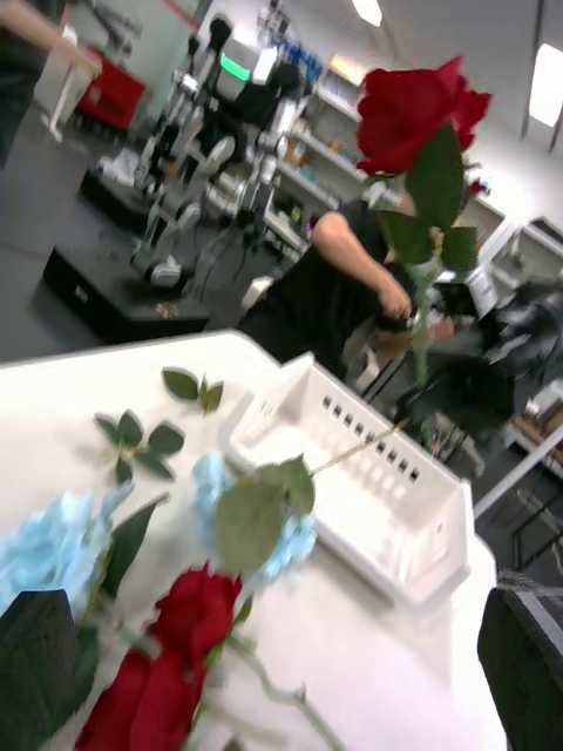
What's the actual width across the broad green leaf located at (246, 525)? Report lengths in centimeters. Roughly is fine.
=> 7 centimeters
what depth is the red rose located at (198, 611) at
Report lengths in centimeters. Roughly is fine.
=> 37 centimeters
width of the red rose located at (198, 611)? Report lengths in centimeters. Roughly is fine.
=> 8 centimeters
